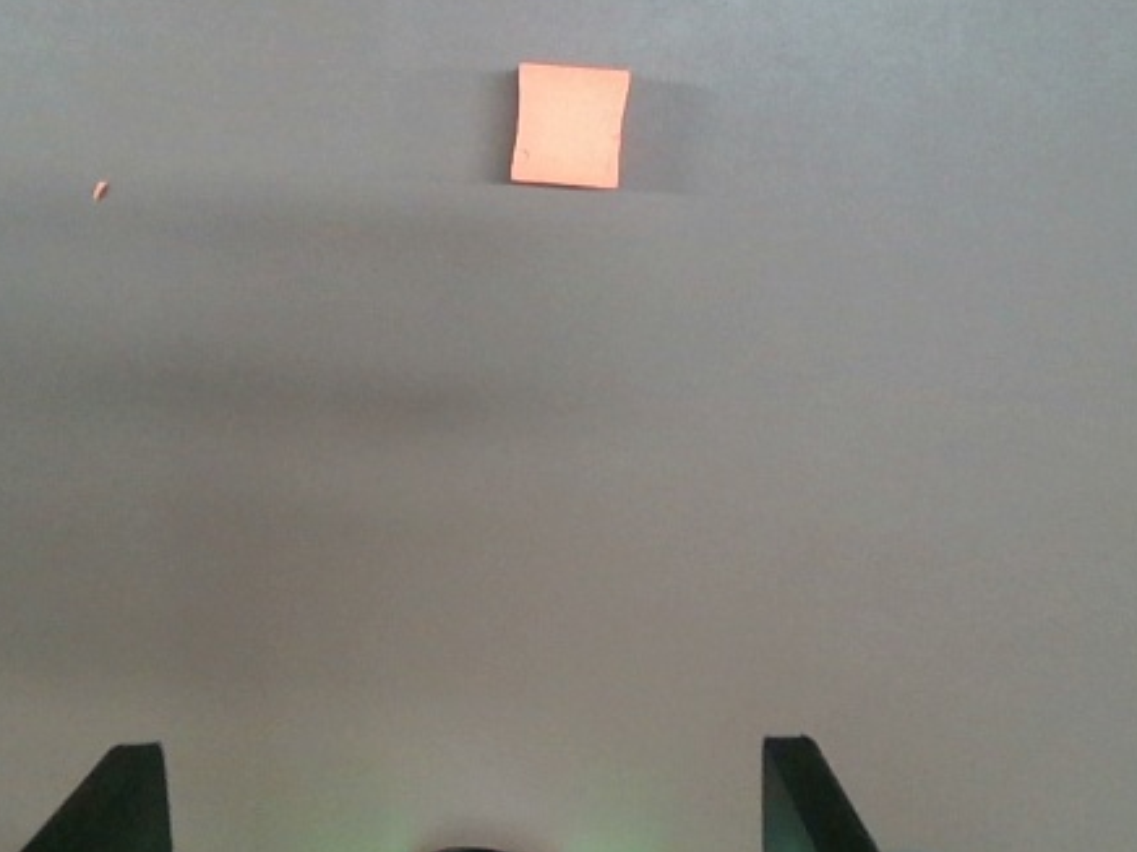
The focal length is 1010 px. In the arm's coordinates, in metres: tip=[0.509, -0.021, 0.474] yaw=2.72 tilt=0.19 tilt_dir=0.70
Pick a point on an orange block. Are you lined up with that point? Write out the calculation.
Orange block: pixel (569, 102)
Spot straight below the gripper: (571, 264)
Error right in the picture ~ 0.002 m
Error up in the picture ~ 0.098 m
Picture right, in the arm's axes = (cos(yaw), sin(yaw)) = (cos(2.72), sin(2.72)) = (-0.912, 0.409)
Picture up, in the arm's axes = (-sin(yaw), cos(yaw)) = (-0.409, -0.912)
Move = error right * picture right + error up * picture up = 0.002 * (-0.912, 0.409) + 0.098 * (-0.409, -0.912) = (-0.042, -0.089) m
Target = tip + move = (0.509, -0.021) + (-0.042, -0.089) = (0.467, -0.110) m
Length of the move = sqrt((-0.042)**2 + (-0.089)**2) = 0.098 m
Lined up (within 0.02 m)? 0.098 >= 0.02, so no
